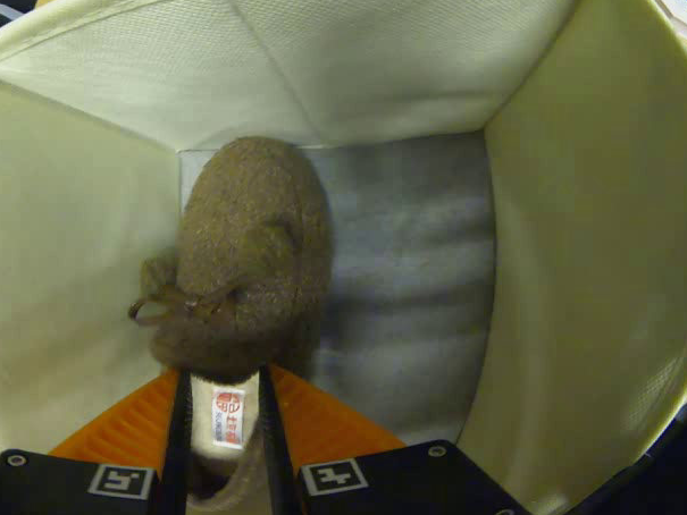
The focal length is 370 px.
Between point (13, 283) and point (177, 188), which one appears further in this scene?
point (177, 188)

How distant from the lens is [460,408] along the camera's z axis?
228 millimetres

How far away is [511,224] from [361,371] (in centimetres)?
13.3

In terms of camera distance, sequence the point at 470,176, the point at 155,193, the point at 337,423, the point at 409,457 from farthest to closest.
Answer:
the point at 470,176 > the point at 155,193 > the point at 337,423 > the point at 409,457

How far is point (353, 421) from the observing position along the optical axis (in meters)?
0.11

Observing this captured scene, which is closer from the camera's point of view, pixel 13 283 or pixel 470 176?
pixel 13 283

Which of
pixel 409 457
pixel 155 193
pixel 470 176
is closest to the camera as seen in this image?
pixel 409 457

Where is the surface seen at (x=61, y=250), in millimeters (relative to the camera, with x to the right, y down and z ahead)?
(-106, -1, 113)

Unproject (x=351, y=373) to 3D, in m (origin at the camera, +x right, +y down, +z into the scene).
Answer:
(0.009, 0.085, 0.231)

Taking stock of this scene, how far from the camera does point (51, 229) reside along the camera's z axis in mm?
107

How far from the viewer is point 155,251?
175 millimetres

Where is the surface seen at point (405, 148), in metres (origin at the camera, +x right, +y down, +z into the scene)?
(0.038, -0.068, 0.202)

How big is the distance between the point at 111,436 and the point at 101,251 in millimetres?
95

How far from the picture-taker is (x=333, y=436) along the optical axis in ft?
0.32

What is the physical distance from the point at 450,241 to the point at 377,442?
143 millimetres

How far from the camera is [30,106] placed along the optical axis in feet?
0.29

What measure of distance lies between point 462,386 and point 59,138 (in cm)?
26.9

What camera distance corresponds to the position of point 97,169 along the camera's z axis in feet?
0.42

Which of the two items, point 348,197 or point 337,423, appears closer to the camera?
point 337,423

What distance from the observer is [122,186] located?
146 millimetres

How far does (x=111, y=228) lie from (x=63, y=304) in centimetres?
4.7

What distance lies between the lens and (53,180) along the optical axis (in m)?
0.11

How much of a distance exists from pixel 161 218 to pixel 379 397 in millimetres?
187
